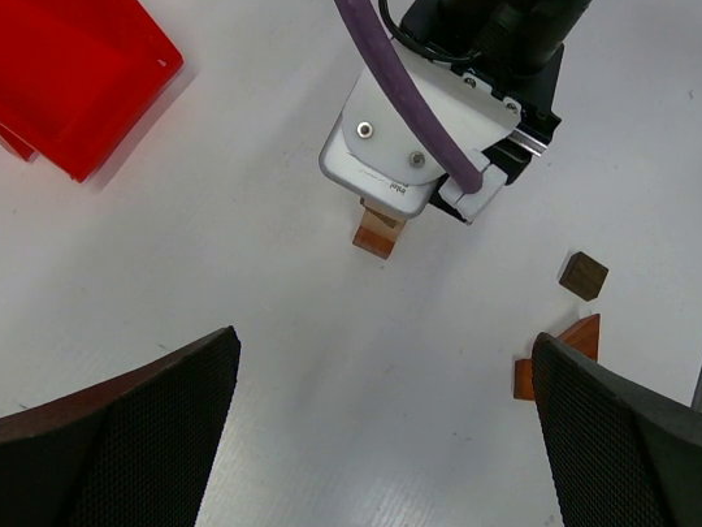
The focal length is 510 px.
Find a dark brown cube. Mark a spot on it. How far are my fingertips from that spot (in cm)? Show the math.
Where the fingertips would meet: pixel (382, 341), depth ≈ 14.9 cm
Dark brown cube: pixel (584, 276), depth ≈ 41.5 cm
Forward = object depth - fingertip depth = 41.5 - 14.9 = 26.6 cm
Right of the fingertips ≈ 15.4 cm
Down from the fingertips ≈ -2.1 cm
Total distance = √(forward² + right² + down²) = √(26.6² + 15.4² + (-2.1)²) = 30.8 cm
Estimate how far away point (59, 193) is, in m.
0.356
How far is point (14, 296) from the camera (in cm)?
33.2
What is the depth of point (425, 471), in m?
0.360
